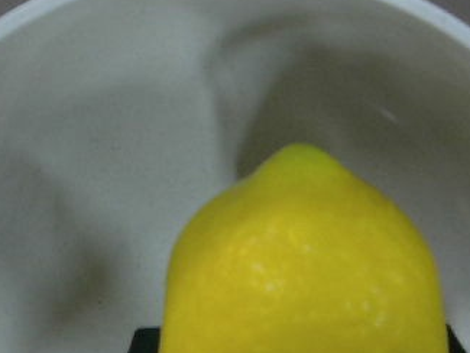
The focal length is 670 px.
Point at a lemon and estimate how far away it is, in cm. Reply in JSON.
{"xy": [302, 337], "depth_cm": 12.5}
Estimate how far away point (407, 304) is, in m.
0.130
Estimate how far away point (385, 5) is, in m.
0.152
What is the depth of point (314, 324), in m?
0.126
